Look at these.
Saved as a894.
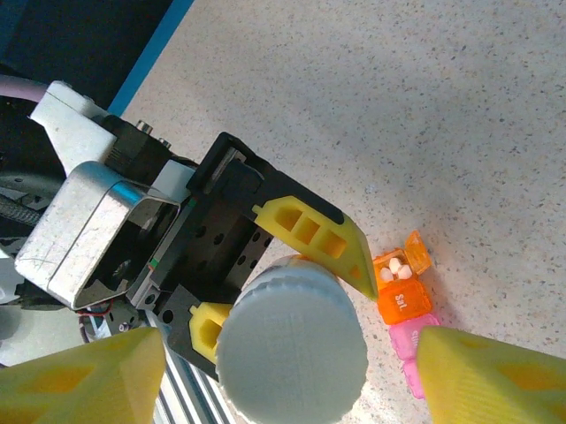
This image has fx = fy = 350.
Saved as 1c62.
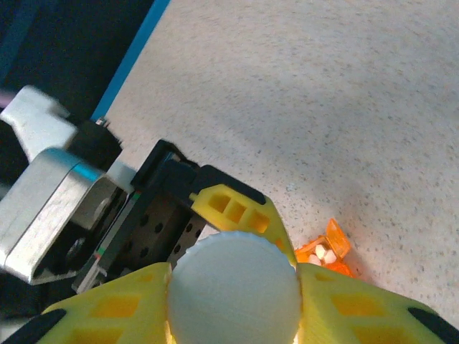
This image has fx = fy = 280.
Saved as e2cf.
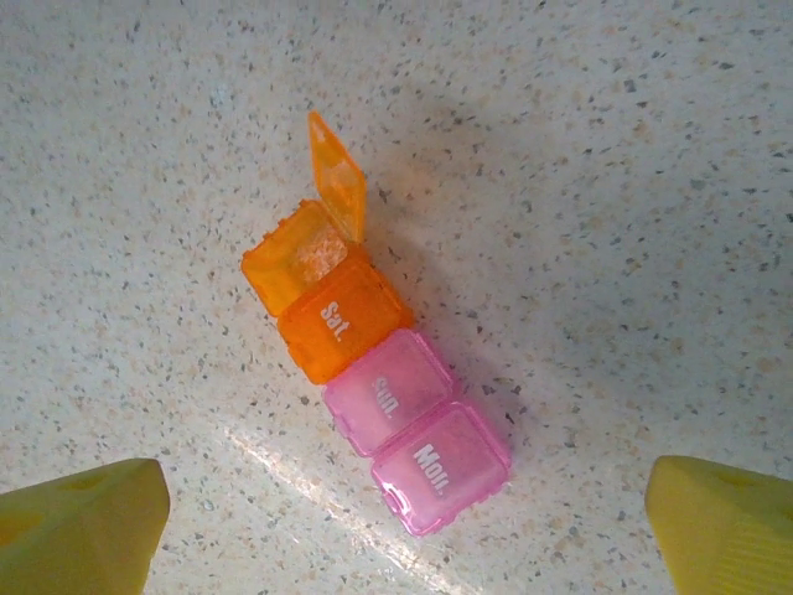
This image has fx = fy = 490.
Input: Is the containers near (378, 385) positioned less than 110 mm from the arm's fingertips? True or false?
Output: true
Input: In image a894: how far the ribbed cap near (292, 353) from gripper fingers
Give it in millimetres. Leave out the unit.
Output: 3
